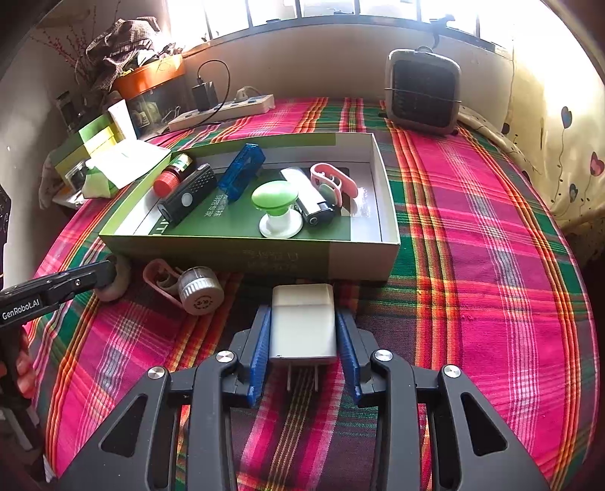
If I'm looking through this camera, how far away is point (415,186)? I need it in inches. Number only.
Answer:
7.8
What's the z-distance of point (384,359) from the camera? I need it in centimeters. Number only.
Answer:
7.5
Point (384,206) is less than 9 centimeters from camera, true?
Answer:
Nope
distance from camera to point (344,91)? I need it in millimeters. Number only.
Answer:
452
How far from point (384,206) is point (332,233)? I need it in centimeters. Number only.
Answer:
4.4
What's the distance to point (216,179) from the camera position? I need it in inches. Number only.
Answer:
8.8
